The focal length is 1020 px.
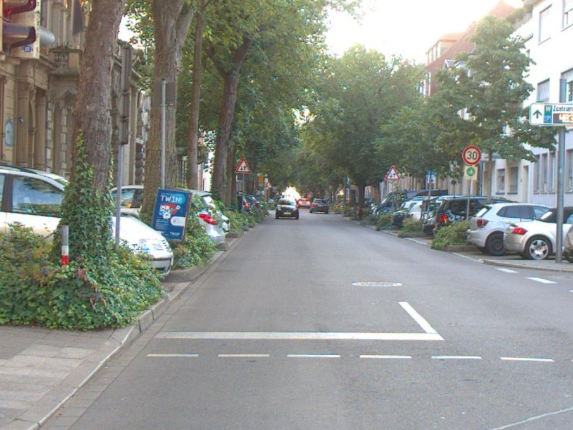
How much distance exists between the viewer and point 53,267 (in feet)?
37.5

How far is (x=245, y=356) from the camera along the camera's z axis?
32.2 feet

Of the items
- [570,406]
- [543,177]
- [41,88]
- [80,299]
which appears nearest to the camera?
[570,406]

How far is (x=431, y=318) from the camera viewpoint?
12454 millimetres

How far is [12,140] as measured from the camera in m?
30.9

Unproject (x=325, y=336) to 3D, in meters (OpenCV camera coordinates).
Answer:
(0.42, 1.25, 11.07)

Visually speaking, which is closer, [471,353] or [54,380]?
[54,380]

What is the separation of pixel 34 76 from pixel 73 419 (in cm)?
2592

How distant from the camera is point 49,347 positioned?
9.73 metres

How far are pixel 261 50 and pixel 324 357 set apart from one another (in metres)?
28.3

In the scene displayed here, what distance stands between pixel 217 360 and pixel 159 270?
180 inches

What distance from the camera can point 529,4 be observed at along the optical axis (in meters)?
48.8

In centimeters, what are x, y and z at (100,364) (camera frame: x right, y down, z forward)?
(-164, 126, 916)

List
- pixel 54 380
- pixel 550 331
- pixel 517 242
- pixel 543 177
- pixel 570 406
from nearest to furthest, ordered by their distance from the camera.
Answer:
pixel 570 406 → pixel 54 380 → pixel 550 331 → pixel 517 242 → pixel 543 177

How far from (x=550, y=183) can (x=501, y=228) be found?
59.0ft

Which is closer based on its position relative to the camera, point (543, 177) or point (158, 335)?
point (158, 335)

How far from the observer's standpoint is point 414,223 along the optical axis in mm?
43013

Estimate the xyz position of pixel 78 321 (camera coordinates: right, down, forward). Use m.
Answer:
(-2.16, 1.06, 10.77)

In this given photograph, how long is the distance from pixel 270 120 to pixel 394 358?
40.7 meters

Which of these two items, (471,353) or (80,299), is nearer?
(471,353)

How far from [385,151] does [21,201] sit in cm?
3989

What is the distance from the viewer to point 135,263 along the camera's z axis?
1339cm

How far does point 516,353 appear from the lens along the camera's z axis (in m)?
10.0
